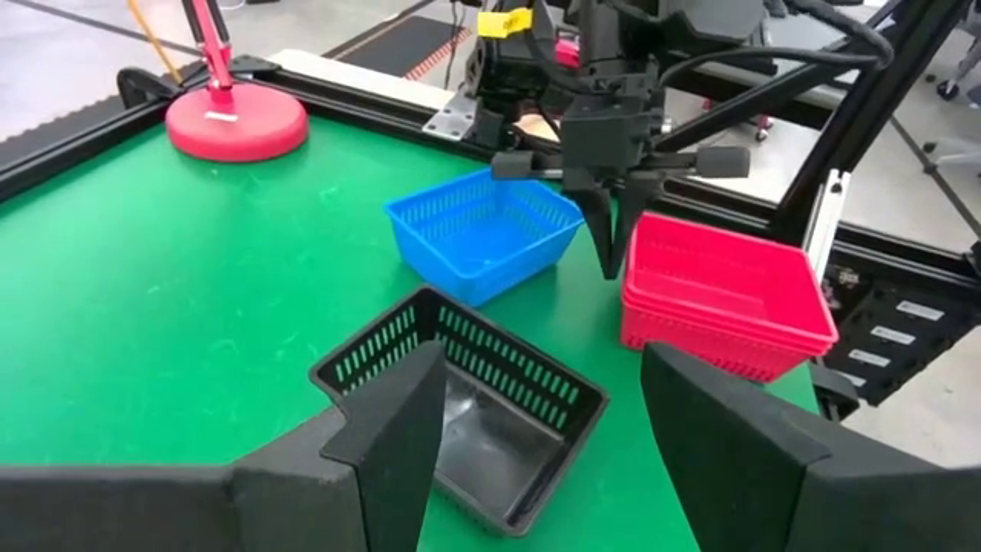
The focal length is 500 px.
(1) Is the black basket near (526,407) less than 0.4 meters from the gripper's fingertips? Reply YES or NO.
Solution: YES.
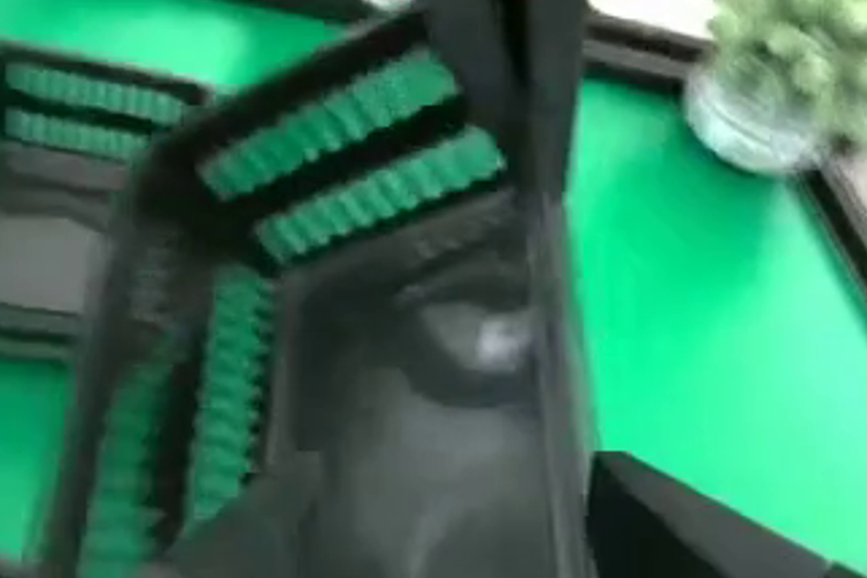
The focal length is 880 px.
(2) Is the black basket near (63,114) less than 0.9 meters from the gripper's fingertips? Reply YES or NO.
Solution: YES.
